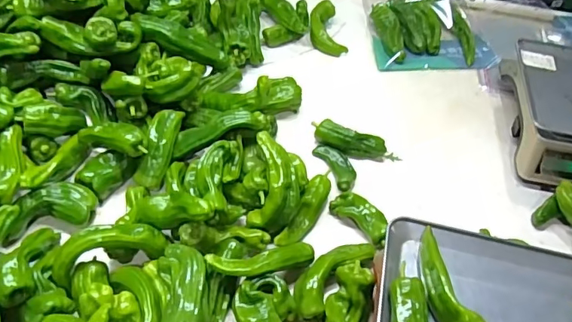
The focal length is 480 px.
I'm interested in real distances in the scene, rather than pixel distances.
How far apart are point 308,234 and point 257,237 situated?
0.099m

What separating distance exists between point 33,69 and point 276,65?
1.586 feet

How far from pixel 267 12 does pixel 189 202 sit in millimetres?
764

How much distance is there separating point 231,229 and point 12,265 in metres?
0.275

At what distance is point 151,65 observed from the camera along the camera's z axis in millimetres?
853

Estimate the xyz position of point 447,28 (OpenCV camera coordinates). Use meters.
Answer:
(0.424, -0.349, 1.240)

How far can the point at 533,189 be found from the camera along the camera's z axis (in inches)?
32.64

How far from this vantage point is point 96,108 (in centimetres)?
87.8

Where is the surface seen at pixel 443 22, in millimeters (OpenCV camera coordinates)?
(415, -365, 1243)

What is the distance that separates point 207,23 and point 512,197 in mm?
769

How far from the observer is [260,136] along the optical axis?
0.734 m

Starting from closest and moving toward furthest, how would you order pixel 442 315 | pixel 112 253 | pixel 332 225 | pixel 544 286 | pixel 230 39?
1. pixel 442 315
2. pixel 544 286
3. pixel 112 253
4. pixel 332 225
5. pixel 230 39

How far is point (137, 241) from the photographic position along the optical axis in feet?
2.074

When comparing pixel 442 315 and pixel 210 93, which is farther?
pixel 210 93

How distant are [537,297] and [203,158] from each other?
48.1 cm

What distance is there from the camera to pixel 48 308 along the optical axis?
1.842ft

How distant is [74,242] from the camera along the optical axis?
0.609m

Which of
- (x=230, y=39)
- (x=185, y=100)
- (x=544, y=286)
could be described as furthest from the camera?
(x=230, y=39)

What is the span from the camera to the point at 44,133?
0.780 m

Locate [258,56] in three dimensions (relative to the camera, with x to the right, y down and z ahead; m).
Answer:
(-0.060, -0.233, 1.057)

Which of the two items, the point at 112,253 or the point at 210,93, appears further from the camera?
the point at 210,93

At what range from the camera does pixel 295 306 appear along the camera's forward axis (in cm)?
60.3
